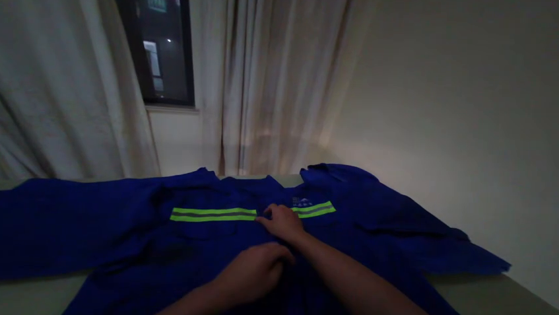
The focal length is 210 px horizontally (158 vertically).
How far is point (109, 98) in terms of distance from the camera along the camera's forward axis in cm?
102.3

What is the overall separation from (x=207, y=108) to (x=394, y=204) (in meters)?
1.202

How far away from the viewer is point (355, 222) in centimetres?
52.9

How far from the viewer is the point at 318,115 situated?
4.995 feet

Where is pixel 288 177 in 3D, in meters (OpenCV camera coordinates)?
(0.078, 0.230, 1.729)

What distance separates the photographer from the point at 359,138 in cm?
153.1

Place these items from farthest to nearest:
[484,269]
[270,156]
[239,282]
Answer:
[270,156] > [484,269] > [239,282]

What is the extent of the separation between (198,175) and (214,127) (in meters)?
0.799

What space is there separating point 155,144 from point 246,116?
669 millimetres

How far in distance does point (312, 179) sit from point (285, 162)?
0.951 meters

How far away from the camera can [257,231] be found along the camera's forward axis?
49.8 centimetres

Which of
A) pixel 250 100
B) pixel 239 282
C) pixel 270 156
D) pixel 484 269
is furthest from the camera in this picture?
pixel 270 156

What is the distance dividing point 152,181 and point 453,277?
2.447 ft

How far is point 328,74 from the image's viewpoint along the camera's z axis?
1.386 meters

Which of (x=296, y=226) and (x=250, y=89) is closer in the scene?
(x=296, y=226)

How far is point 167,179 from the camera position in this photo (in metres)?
0.587

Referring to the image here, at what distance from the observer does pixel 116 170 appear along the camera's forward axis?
1224 mm

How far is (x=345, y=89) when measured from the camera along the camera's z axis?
144.4cm

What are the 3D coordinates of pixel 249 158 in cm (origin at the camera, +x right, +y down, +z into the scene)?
(-23.2, 1.2, 160.7)

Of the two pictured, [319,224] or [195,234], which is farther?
[319,224]

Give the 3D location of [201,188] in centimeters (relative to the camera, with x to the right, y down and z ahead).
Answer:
(-22.8, 12.1, 59.4)

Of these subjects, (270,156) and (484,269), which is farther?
(270,156)

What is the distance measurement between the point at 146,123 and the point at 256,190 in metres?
1.022
